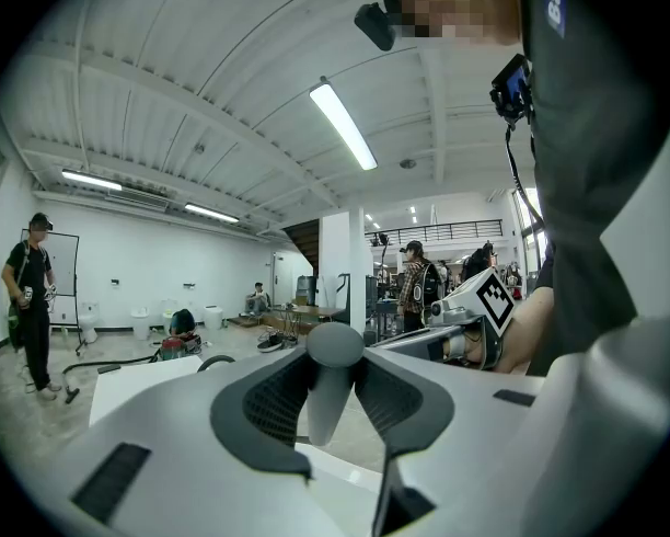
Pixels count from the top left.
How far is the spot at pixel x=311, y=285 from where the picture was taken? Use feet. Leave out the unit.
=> 16.2
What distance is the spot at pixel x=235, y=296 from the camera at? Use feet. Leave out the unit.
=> 15.2
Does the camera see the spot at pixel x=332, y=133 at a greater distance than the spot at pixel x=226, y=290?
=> No
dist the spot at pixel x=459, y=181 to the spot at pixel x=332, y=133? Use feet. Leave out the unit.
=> 7.4
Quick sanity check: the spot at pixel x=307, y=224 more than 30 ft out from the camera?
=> No
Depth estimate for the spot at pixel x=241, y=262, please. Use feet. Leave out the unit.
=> 15.9
